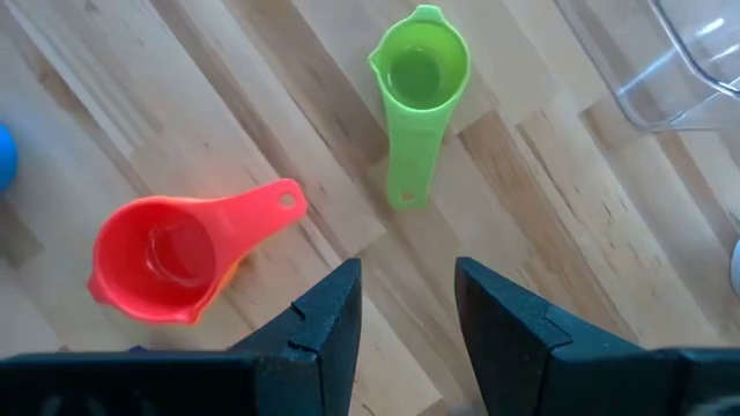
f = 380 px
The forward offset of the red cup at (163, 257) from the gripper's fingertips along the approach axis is 15.6 centimetres.
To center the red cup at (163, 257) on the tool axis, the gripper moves 17.4 centimetres left and 7.8 centimetres down.
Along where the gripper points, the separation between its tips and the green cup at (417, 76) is 20.5 centimetres.
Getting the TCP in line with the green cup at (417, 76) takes 1.9 centimetres right and 5.0 centimetres up.
